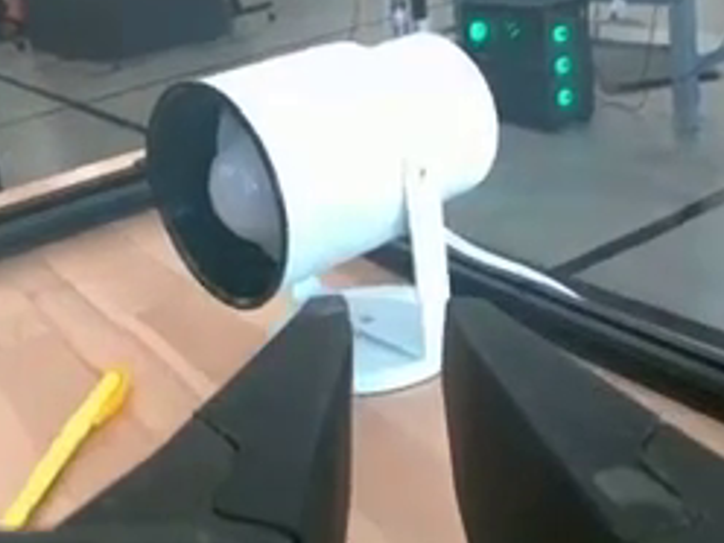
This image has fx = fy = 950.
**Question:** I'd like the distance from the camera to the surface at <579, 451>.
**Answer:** 0.07m

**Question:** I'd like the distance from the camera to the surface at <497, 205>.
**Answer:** 3.01m

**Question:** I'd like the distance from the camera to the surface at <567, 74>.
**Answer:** 3.44m

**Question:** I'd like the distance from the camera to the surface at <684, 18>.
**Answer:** 3.21m

